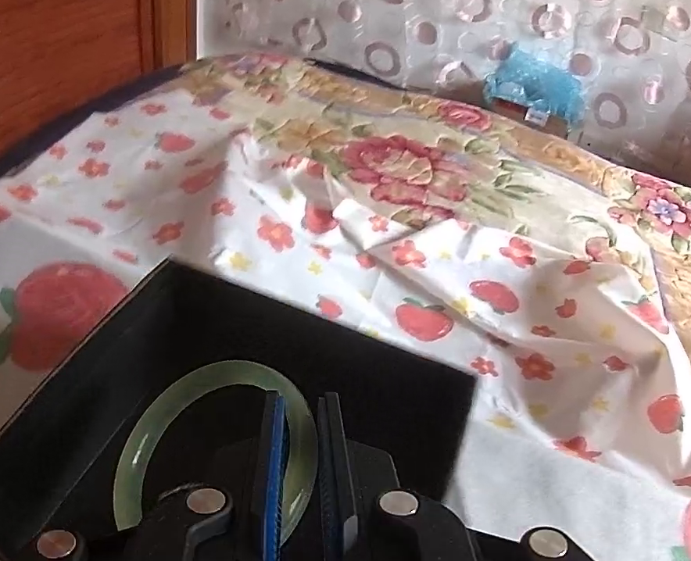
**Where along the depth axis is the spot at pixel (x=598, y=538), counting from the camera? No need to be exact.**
approximately 17 centimetres

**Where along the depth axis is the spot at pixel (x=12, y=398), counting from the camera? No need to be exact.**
approximately 18 centimetres

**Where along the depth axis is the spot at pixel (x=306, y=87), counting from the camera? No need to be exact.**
approximately 118 centimetres

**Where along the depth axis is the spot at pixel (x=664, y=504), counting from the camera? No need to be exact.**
approximately 18 centimetres

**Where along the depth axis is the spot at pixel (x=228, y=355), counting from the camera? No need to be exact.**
approximately 19 centimetres

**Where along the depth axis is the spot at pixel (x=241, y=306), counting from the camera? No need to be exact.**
approximately 18 centimetres

